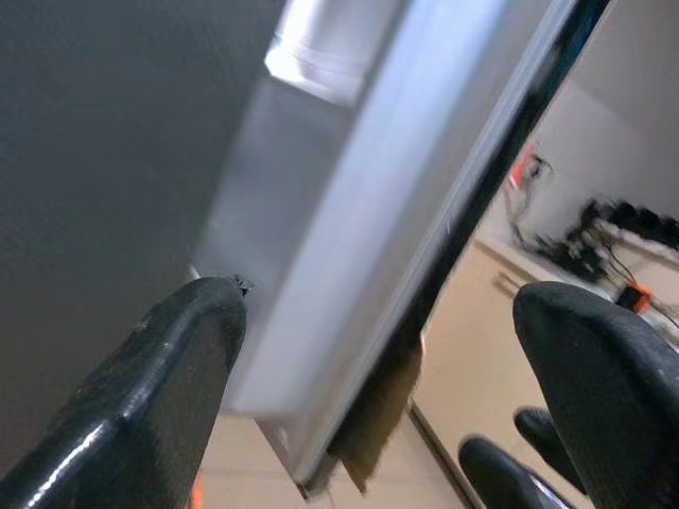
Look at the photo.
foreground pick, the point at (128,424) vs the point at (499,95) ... The point at (128,424).
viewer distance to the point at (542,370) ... 89 millimetres.
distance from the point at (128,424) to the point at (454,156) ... 212 millimetres.
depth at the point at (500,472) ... 190 millimetres.
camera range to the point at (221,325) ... 83 millimetres.
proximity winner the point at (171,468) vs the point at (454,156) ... The point at (171,468).
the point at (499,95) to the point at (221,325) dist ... 195 millimetres.
